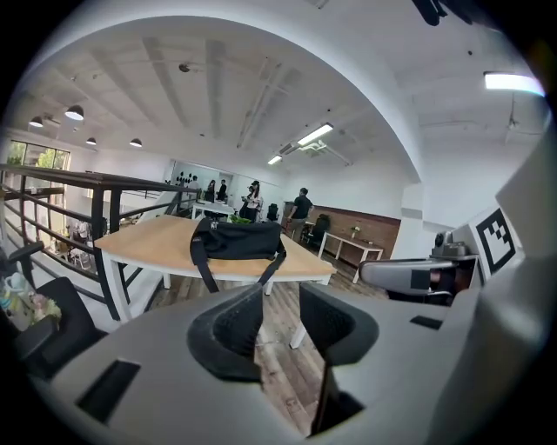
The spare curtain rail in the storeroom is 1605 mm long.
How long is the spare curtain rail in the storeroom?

1605 mm

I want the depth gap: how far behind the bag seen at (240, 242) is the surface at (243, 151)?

5.22 m

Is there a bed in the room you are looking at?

No, there is no bed in view.

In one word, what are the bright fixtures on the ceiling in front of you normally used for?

Lighting

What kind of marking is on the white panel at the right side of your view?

It has a black-and-white blocky square marker on it.

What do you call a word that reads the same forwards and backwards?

A palindrome

